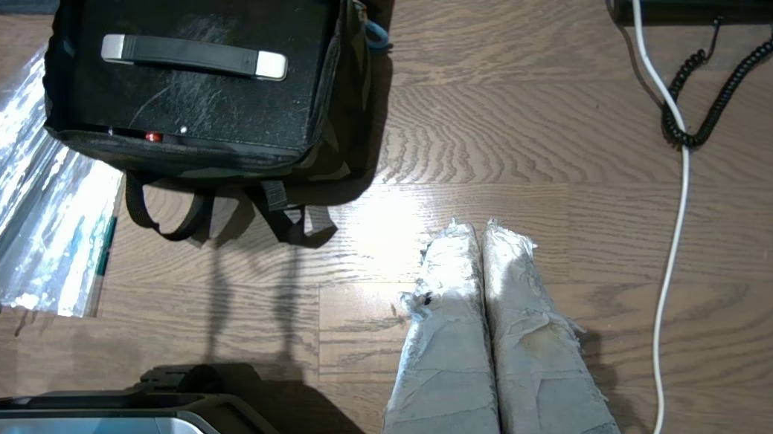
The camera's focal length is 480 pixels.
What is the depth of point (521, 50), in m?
0.64
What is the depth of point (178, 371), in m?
0.56
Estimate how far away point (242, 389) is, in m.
0.64
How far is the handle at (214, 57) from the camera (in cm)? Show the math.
Actual span ≈ 19.9 cm
Endpoints: (102, 45), (286, 66)
Apparent span = √((286 − 102)² + (66 − 45)²) = 185 px
Depth = focal length × actual span ÷ apparent span = 480 × 19.9 ÷ 185 = 51.6 cm
